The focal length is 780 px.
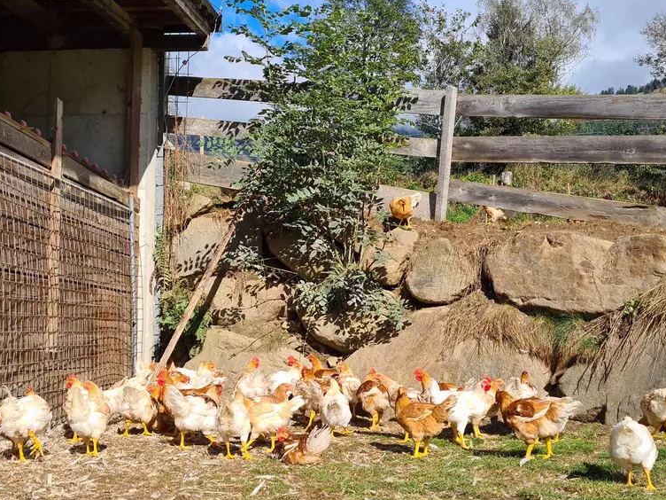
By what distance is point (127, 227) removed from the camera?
10.1 m

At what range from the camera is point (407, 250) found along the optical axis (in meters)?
10.7

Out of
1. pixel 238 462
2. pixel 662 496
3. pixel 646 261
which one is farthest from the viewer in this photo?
pixel 646 261

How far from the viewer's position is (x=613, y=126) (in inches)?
881

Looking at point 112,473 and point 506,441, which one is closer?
point 112,473

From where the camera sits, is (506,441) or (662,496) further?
(506,441)

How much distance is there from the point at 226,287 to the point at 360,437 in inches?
153

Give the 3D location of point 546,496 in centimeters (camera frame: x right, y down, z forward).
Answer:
(143, 165, 517)

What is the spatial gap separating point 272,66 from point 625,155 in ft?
16.4

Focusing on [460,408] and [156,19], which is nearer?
[460,408]

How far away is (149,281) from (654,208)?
694 centimetres

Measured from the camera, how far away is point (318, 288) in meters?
10.1

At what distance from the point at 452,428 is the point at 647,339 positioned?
2513 millimetres

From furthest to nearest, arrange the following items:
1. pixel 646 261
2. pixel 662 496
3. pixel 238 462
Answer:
pixel 646 261 > pixel 238 462 > pixel 662 496

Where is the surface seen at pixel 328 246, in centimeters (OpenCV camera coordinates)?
(-6, -5, 1034)

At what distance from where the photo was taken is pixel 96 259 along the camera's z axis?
8.88 m

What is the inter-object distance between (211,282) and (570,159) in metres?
5.30

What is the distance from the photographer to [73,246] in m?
8.26

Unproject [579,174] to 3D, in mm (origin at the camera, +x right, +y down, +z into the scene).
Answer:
(5192, -1589, 16419)

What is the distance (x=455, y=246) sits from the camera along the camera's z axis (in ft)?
34.3

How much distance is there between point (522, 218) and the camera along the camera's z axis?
1129 cm

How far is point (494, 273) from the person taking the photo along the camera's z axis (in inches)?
392

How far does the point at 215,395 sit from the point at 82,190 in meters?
2.88
